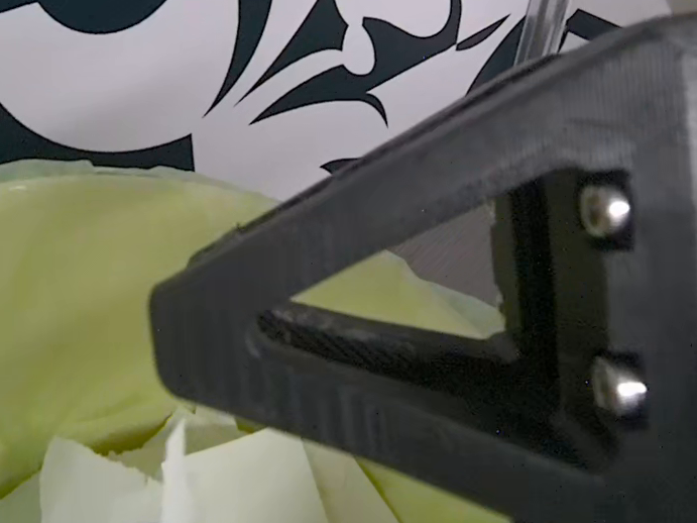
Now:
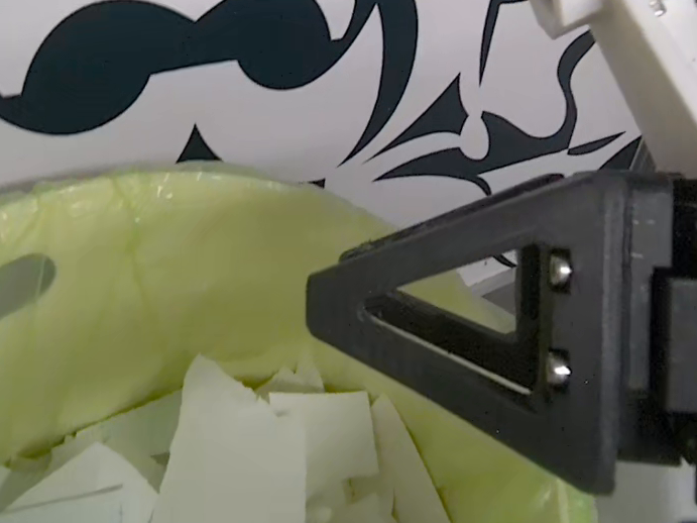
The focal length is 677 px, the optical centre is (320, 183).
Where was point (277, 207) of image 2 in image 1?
[118, 207]
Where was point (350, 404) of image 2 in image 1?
[275, 445]
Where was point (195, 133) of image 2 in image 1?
[1, 113]
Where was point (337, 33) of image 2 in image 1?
out of view
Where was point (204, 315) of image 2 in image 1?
[49, 374]
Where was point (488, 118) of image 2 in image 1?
[370, 24]
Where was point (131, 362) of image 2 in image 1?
out of view
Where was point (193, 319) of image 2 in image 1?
[34, 383]
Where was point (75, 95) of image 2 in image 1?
out of view
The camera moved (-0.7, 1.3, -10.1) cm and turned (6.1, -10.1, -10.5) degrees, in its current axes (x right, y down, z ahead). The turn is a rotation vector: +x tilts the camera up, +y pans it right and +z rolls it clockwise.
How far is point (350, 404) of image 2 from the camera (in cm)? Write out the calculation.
Match in image 1: (275, 445)
Lens distortion: small, but non-square pixels can throw off triangulation
Estimated depth ≈ 34.5 cm
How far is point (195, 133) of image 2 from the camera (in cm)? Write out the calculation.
Match in image 1: (1, 113)
Lens distortion: small
With the camera's turn undone = (1, 113) rotated by (-6.1, 10.1, 10.5) degrees = (149, 145)
Disparity in x = 149 − 195 = -46 px
Pixels from centre = 149 − 320 = -171 px
Depth = (focal length × move right − pixels from centre × move ahead) / disparity = (677 × (-0.7) − (-171) × (-10.1)) / (-46) = (-473.9 − 1727.1) / (-46) = -2201 / (-46) = 47.8 cm
